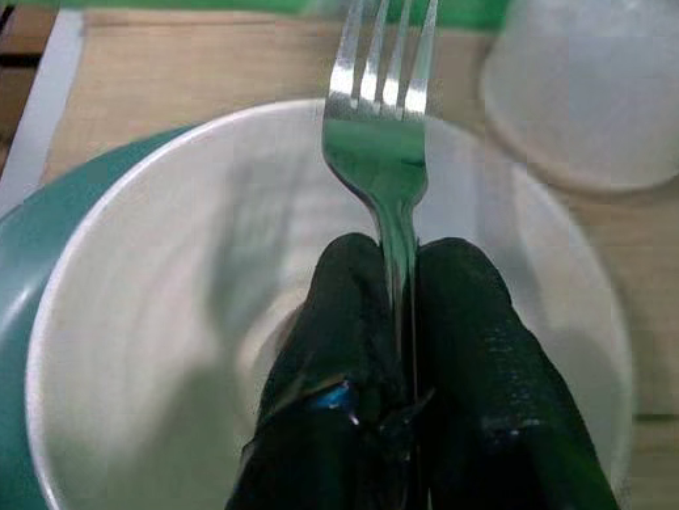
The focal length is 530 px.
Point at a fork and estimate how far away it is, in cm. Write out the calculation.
Position in the image: (372, 140)
Edges: (337, 176), (426, 180)
Apparent size = sqrt((426 - 337)^2 + (180 - 176)^2) = 89 px
True size ≈ 1.9 cm
Depth = focal length * true size / apparent size = 530 * 1.9 / 89 = 11.3 cm
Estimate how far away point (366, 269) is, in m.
0.080
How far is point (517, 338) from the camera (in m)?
0.067
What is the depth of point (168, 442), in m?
0.154
